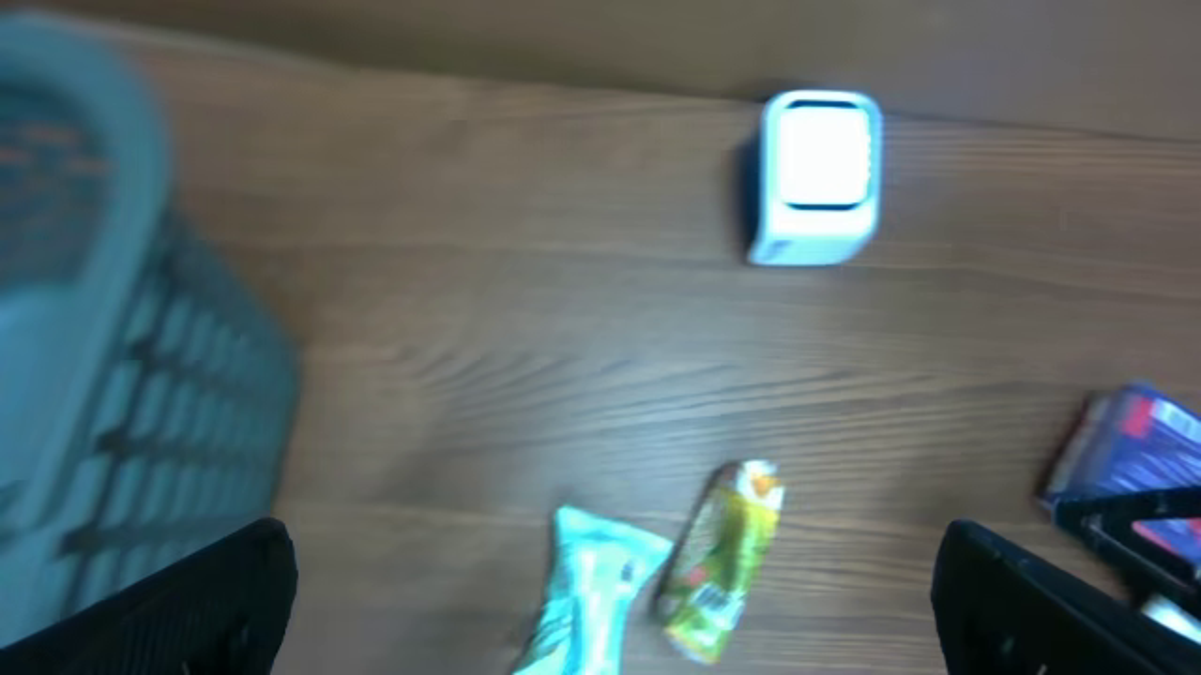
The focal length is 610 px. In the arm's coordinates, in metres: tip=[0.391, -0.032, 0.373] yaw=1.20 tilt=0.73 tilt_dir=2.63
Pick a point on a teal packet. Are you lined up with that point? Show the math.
Teal packet: pixel (610, 554)
Spot straight below the gripper: (543, 516)
Offset right in the picture ≈ 0.047 m
Offset up in the picture ≈ -0.026 m
Picture right, in the arm's axes = (cos(yaw), sin(yaw)) = (cos(1.20), sin(1.20)) = (0.362, 0.932)
Picture up, in the arm's axes = (-sin(yaw), cos(yaw)) = (-0.932, 0.362)
Move = offset right · picture right + offset up · picture up = 0.047 · (0.362, 0.932) + (-0.026) · (-0.932, 0.362) = (0.041, 0.034) m
Goal = tip + move = (0.391, -0.032) + (0.041, 0.034) = (0.432, 0.002) m
Distance to move = √(0.041² + 0.034²) = 0.053 m
Lined up (within 0.02 m)? 0.053 ≥ 0.02, so no
